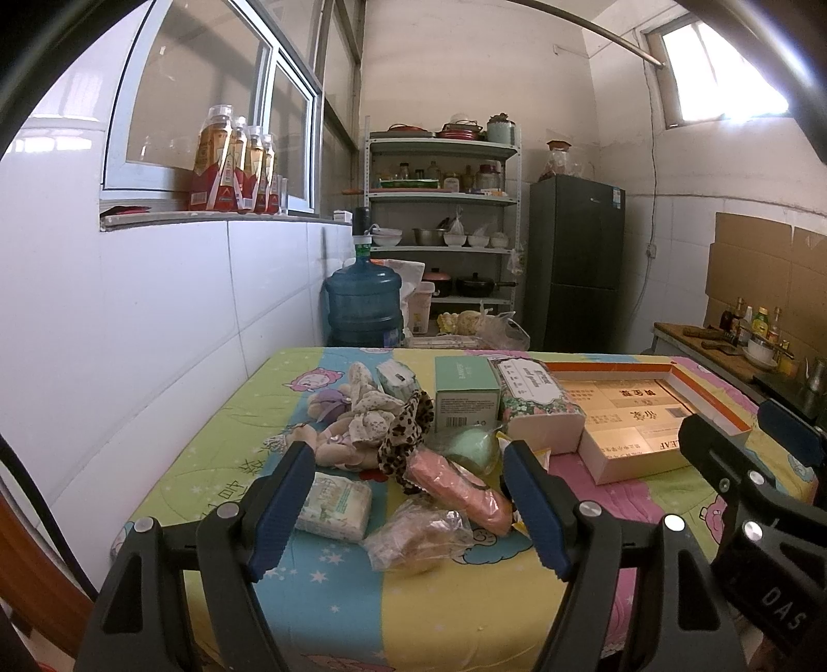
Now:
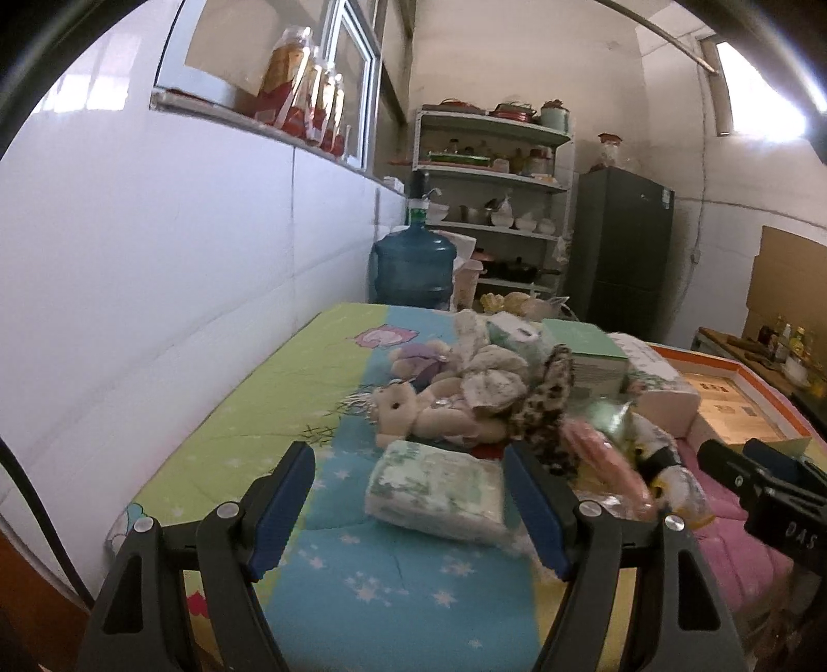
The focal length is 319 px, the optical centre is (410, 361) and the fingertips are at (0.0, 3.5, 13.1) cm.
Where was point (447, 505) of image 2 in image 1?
[319, 513]
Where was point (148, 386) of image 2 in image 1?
[133, 438]
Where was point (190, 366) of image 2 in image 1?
[162, 419]
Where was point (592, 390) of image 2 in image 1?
[467, 418]
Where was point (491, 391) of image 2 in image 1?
[368, 429]
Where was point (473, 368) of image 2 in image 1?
[356, 411]
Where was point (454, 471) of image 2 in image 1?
[330, 490]
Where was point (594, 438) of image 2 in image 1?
[422, 467]
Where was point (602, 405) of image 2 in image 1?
[469, 433]
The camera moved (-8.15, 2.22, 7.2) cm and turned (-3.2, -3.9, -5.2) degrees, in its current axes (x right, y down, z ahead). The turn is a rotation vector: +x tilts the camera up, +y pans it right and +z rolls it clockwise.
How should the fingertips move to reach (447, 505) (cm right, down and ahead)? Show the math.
Match in image 1: (319, 513)
Lens distortion: too large to triangulate
Depth ~ 15.0 cm
Right of the camera ~ 1.9 cm
Down from the camera ~ 7.4 cm
From the fingertips = (right, down, depth) - fingertips = (1.9, 7.4, 15.0) - (0.0, 3.5, 13.1) = (1.9, 3.9, 1.9) cm
Between the fingers? no
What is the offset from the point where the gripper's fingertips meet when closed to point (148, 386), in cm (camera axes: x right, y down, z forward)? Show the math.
Match in image 1: (133, 438)
Lens distortion: too large to triangulate
Depth ~ 17.1 cm
Right of the camera ~ -19.0 cm
Down from the camera ~ 1.8 cm
From the fingertips = (right, down, depth) - fingertips = (-19.0, 1.8, 17.1) - (0.0, 3.5, 13.1) = (-19.0, -1.7, 4.0) cm
Between the fingers? no
